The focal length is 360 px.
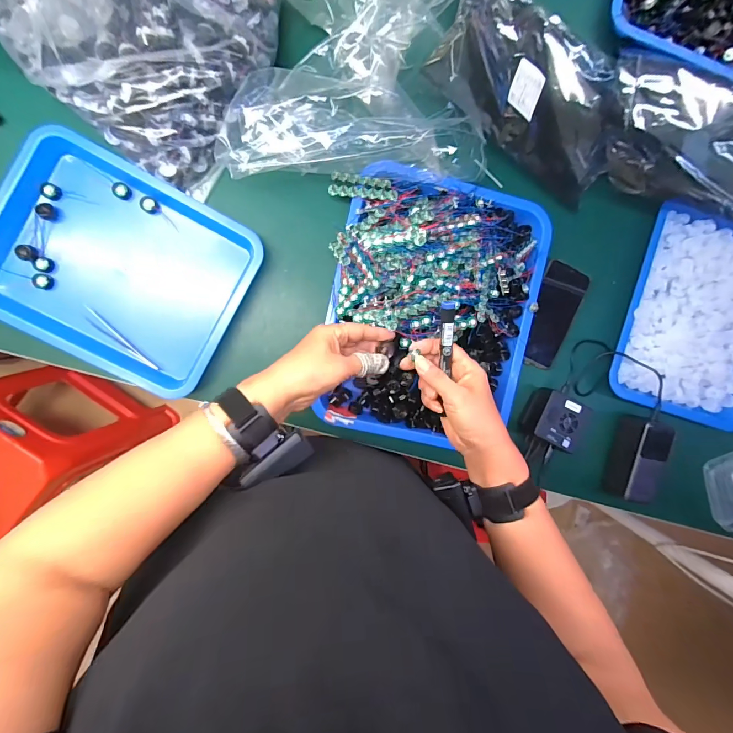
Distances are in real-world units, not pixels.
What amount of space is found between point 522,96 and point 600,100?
134 mm

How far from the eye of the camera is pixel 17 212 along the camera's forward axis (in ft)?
1.601

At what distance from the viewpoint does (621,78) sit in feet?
1.774

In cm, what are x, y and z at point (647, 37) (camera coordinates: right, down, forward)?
(42.0, -49.3, 53.0)

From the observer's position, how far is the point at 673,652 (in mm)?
1445

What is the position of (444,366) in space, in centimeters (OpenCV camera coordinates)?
(8.5, -0.1, 39.0)

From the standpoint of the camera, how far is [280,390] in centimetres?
32.9

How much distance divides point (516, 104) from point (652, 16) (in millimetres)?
249

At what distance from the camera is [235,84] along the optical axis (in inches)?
17.74

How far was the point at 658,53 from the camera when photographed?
0.529 meters

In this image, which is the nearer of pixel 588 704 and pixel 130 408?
pixel 588 704

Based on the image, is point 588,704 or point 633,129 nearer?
point 588,704

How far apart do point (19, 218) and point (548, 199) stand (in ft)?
2.491

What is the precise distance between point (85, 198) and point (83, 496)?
44.8cm

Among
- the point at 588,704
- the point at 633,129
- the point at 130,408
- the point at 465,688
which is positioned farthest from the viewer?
the point at 130,408

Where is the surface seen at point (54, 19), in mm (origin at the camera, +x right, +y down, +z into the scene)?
(-342, -381, 394)

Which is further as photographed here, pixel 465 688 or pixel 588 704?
pixel 588 704

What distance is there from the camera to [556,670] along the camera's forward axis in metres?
0.217

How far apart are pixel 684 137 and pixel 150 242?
0.822 metres

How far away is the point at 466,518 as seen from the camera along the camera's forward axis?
380 millimetres

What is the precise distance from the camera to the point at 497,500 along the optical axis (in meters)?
0.366

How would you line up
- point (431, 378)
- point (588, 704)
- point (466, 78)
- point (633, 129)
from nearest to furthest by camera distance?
point (588, 704), point (431, 378), point (466, 78), point (633, 129)

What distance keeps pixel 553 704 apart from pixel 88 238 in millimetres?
681
